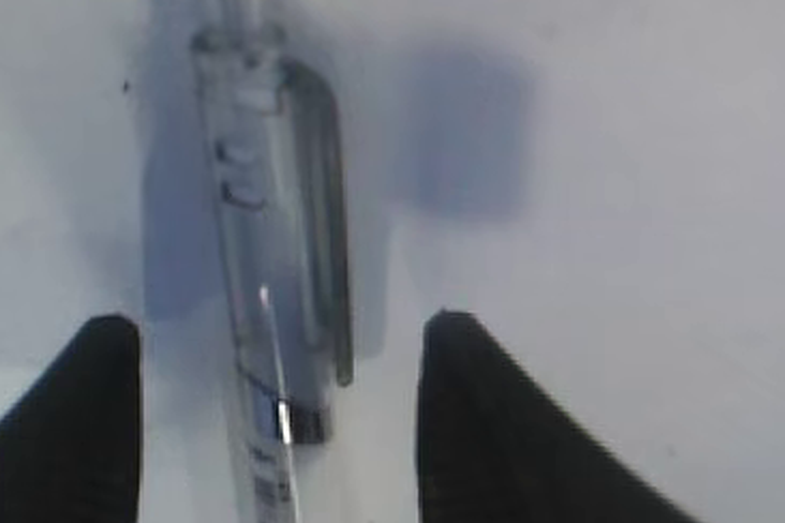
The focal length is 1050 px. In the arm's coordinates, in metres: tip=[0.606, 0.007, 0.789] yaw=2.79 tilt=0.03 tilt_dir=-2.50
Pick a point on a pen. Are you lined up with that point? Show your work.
Pen: at (269, 110)
Spot straight below the gripper: (280, 371)
Gap right in the image ≈ -0.002 m
Gap up in the image ≈ 0.033 m
Image right, in the arm's axes = (cos(yaw), sin(yaw)) = (cos(2.79), sin(2.79)) = (-0.939, 0.344)
Image up, in the arm's axes = (-sin(yaw), cos(yaw)) = (-0.344, -0.939)
Move = gap right · image right + gap up · image up = -0.002 · (-0.939, 0.344) + 0.033 · (-0.344, -0.939) = (-0.009, -0.032) m
New position = tip + move = (0.606, 0.007) + (-0.009, -0.032) = (0.597, -0.025) m
Distance to move = √((-0.009)² + (-0.032)²) = 0.033 m
Lined up (within 0.02 m)? 0.033 ≥ 0.02, so no
